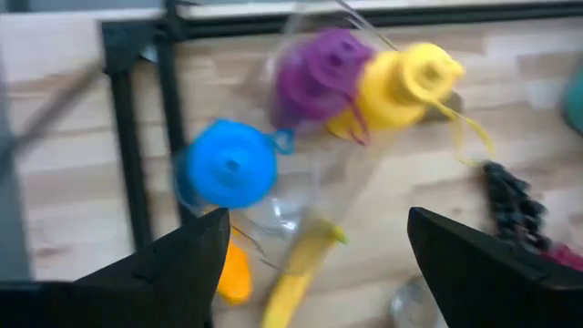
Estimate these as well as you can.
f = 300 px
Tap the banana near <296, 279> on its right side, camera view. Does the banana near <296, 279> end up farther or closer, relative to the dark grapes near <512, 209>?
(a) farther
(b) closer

(a)

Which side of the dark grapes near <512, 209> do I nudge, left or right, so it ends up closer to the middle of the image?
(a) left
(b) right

(b)

